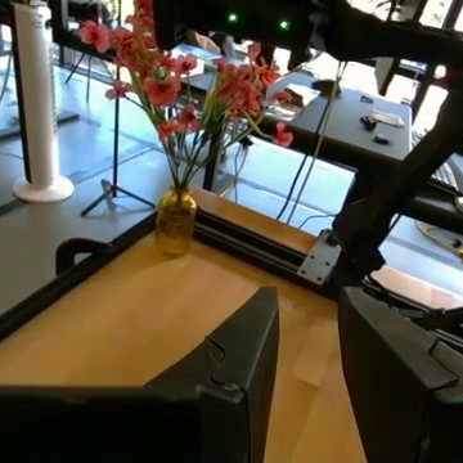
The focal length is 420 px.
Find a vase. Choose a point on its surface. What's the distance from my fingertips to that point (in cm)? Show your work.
Where the fingertips would meet: pixel (308, 308), depth ≈ 11.0 cm
Vase: pixel (176, 216), depth ≈ 70.5 cm
Forward = object depth - fingertip depth = 70.5 - 11.0 = 59.5 cm
Right of the fingertips ≈ -16.8 cm
Down from the fingertips ≈ -5.1 cm
Total distance = sqrt(forward^2 + right^2 + down^2) = sqrt(59.5^2 + (-16.8)^2 + (-5.1)^2) = 62.0 cm
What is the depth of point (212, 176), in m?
2.58
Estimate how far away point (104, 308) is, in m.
0.60
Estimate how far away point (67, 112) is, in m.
3.16
